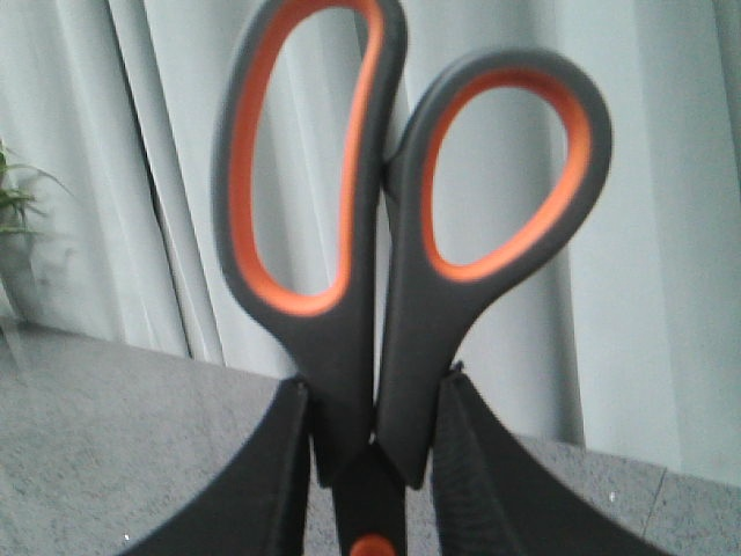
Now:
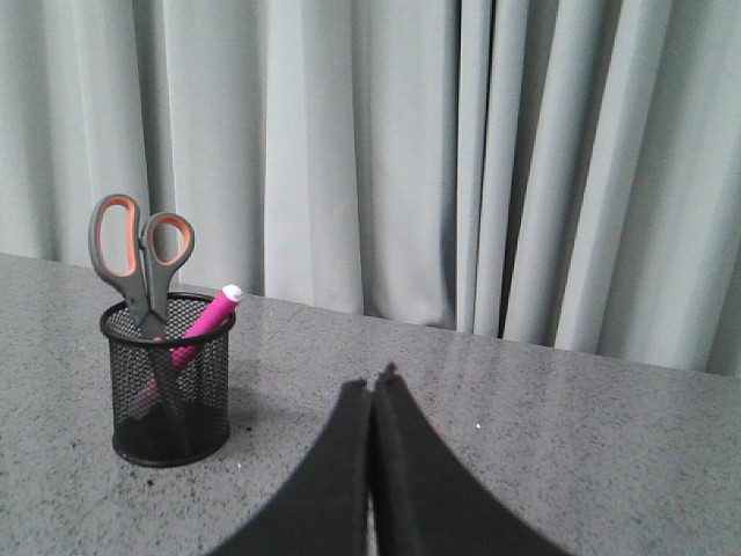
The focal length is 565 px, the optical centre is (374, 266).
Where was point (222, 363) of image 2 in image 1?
out of view
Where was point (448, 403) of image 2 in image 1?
out of view
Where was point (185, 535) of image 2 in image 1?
out of view
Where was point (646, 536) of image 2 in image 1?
out of view
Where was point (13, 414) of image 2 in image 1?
out of view
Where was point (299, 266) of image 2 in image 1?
[647, 404]
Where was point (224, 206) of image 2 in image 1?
[509, 310]
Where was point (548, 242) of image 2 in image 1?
out of view
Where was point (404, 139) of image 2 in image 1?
out of view
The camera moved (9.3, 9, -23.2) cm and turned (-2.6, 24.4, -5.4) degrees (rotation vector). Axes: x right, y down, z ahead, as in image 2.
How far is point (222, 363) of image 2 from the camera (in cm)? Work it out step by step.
Same point in image 1: out of view, so can't triangulate
Depth by eye ~ 40.0 cm
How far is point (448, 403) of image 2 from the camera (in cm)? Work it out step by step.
Same point in image 1: out of view, so can't triangulate
Depth by eye ~ 50.6 cm
